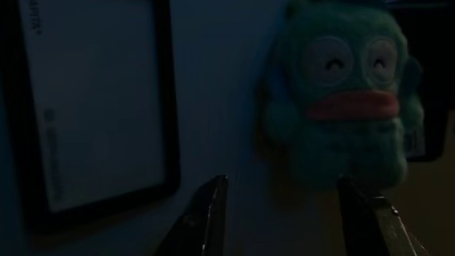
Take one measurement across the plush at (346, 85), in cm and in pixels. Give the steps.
Physical size ~ 8.1 cm
Edges: (268, 87), (418, 85)
Size in pixels = sqrt((418 - 268)**2 + (87 - 85)**2) = 150 px
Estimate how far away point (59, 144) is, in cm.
13.6
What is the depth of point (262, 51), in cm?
19.1
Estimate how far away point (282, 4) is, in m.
0.189
